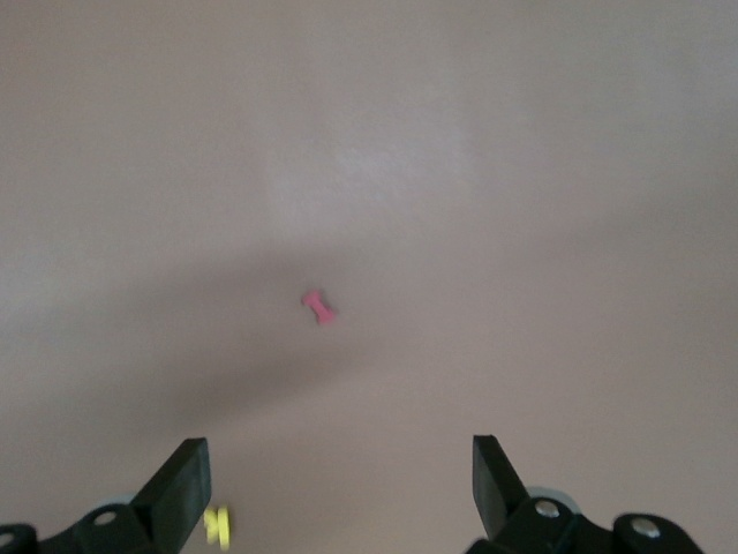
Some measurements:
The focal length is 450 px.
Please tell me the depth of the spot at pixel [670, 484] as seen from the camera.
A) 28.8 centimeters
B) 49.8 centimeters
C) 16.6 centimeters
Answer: B
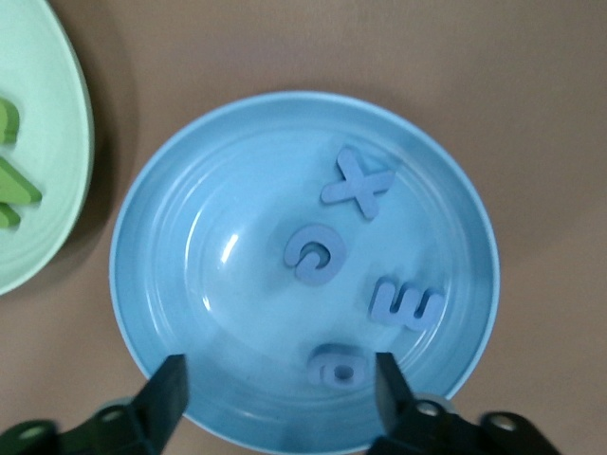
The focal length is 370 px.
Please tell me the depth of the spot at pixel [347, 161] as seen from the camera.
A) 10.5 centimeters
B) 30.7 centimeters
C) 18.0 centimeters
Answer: C
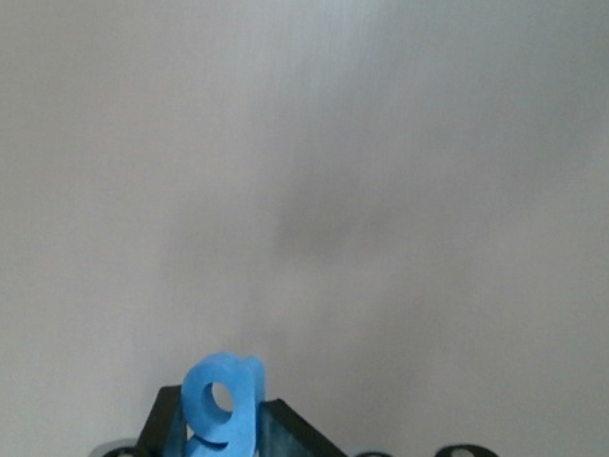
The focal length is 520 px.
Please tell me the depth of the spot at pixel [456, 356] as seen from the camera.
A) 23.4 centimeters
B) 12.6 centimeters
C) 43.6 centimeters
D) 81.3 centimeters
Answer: A
